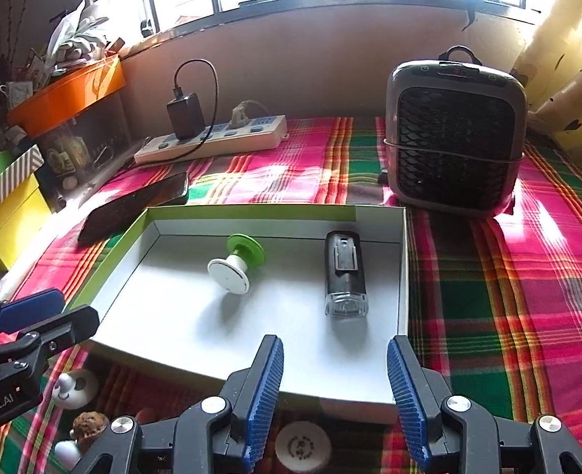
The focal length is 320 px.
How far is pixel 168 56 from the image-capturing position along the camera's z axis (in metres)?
0.534

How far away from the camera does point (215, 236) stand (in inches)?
11.39

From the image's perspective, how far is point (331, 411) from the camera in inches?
5.41

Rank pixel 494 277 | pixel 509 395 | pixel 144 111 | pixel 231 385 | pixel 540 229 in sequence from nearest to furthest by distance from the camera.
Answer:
pixel 231 385
pixel 509 395
pixel 494 277
pixel 540 229
pixel 144 111

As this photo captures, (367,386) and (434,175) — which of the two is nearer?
(367,386)

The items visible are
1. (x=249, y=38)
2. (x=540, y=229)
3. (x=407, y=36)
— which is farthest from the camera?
(x=249, y=38)

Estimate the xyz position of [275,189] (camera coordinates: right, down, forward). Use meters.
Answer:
(-0.017, -0.051, 0.339)

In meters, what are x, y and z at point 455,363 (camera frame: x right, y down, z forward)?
(0.096, 0.074, 0.158)

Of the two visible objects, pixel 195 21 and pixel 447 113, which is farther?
pixel 195 21

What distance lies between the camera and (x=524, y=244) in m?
0.216

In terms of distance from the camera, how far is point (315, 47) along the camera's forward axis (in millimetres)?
477

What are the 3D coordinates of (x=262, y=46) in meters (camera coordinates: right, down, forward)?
(-0.061, -0.344, 0.495)

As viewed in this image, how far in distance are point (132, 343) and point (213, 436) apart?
7.03 inches

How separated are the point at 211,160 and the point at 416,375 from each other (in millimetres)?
421

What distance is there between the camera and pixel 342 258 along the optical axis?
209mm

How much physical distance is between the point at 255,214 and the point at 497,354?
209 millimetres

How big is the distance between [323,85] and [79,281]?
0.480 m

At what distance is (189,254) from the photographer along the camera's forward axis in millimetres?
277

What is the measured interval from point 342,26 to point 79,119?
502 millimetres

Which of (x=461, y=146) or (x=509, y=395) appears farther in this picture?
(x=461, y=146)

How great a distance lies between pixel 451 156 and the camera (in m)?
0.220

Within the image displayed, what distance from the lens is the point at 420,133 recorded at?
22.6 centimetres

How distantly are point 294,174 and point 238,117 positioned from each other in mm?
170
